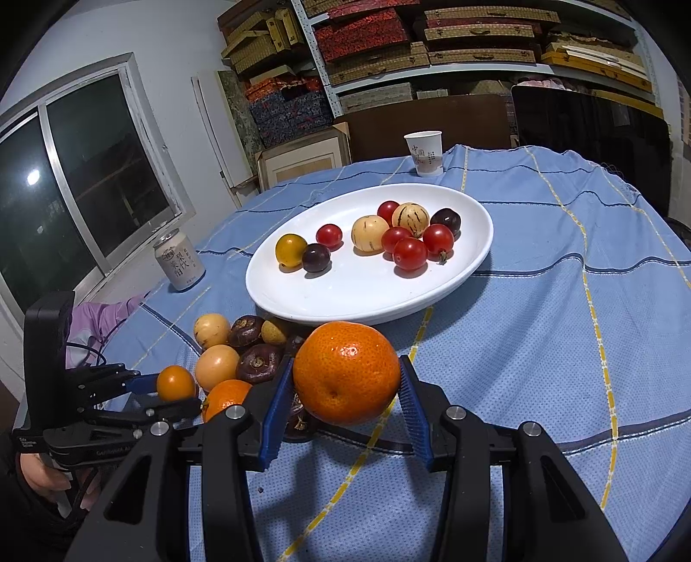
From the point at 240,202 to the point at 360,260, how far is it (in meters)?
1.540

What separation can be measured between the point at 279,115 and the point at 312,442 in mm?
1789

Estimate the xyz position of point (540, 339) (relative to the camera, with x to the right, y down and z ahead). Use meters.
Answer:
(0.132, 0.031, 0.146)

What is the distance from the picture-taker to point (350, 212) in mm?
359

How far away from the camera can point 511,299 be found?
184 millimetres

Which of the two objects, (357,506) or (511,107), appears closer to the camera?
(357,506)

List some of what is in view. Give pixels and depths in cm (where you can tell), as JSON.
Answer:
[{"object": "worktop", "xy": [562, 346], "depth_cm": 13.7}, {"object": "mandarin", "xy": [346, 372], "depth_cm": 10.0}, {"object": "white oval plate", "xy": [372, 303]}]

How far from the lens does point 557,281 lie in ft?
0.551

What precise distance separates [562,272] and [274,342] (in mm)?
249

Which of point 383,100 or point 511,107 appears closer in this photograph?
point 511,107

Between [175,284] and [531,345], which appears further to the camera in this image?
[175,284]

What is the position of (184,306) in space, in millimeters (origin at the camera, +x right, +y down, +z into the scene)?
(-240, 17, 340)

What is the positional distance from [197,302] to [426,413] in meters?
0.351

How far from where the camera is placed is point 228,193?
4.726 ft

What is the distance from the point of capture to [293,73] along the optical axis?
1.326m

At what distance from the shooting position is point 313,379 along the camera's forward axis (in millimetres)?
103

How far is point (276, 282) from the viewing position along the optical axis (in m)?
0.274

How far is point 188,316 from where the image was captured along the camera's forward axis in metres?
0.312
